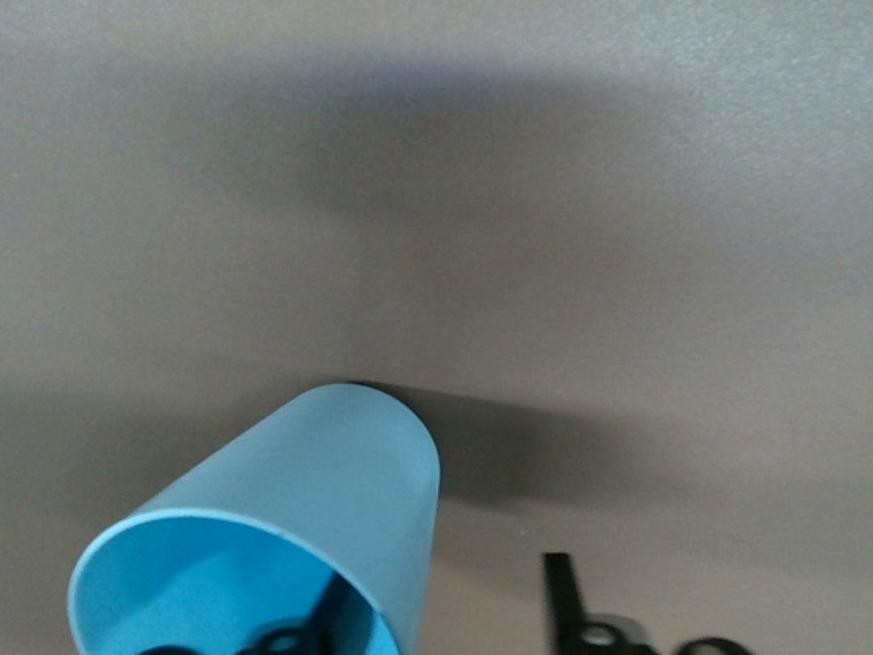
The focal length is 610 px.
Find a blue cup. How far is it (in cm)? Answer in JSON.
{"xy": [323, 497], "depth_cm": 13.9}
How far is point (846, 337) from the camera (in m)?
0.176
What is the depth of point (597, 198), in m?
0.170
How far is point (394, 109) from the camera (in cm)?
16.8
